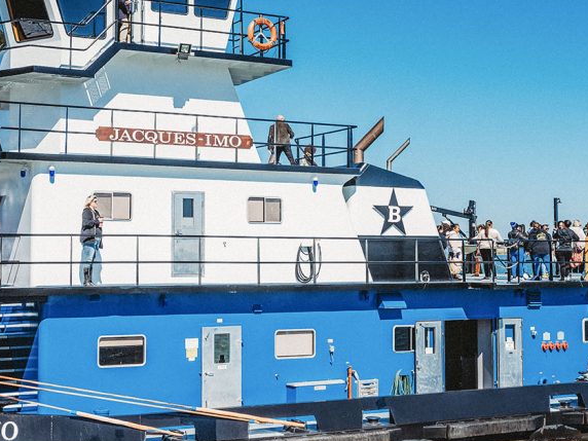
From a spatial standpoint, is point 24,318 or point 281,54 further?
point 281,54

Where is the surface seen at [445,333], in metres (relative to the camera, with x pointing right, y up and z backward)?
(3.22, -2.40, -18.84)

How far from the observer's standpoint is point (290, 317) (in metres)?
14.8

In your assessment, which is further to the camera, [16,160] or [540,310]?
[540,310]

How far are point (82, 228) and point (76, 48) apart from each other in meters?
3.58

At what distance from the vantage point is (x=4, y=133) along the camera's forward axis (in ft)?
51.9

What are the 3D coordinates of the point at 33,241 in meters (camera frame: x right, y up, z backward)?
(-4.25, -0.34, -13.82)

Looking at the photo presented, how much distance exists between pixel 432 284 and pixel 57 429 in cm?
736

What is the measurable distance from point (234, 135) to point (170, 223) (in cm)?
229

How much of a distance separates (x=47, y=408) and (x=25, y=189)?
3.74 meters

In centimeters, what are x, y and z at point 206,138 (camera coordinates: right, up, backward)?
(-161, 151, -1566)

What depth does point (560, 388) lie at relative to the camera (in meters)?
17.0

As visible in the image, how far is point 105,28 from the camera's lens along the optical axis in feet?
49.3

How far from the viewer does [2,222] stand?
15.3m

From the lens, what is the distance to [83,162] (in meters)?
14.0

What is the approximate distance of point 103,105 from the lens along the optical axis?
15.0 metres

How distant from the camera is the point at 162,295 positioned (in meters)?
13.7

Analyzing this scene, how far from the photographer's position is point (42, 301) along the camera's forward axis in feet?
42.3

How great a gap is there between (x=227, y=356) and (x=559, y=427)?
6726 millimetres

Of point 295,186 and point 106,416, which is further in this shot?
point 295,186

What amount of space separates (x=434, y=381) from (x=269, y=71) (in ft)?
21.6
